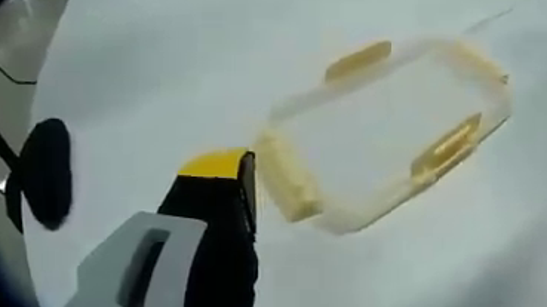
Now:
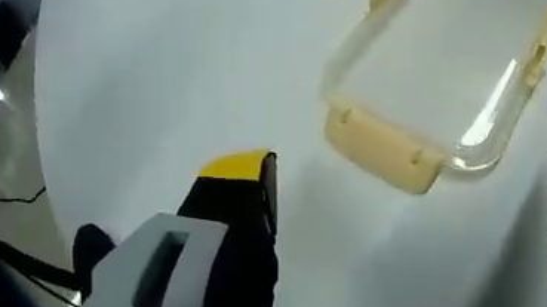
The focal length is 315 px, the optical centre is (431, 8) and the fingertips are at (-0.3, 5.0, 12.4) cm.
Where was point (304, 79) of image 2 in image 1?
[256, 110]
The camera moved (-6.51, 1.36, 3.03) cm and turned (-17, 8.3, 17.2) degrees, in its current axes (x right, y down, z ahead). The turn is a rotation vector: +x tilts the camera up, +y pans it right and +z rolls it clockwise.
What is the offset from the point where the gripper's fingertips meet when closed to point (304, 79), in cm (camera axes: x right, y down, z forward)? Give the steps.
In image 1: (256, 110)
Lens distortion: too large to triangulate
Depth by eye ~ 17.8 cm
Right of the camera ~ -7.7 cm
Down from the camera ~ 4.3 cm
From the fingertips = (right, down, depth) - fingertips = (-7.7, 4.3, 17.8) - (-0.3, 5.0, 12.4) = (-7.4, -0.7, 5.4) cm
Between the fingers? no
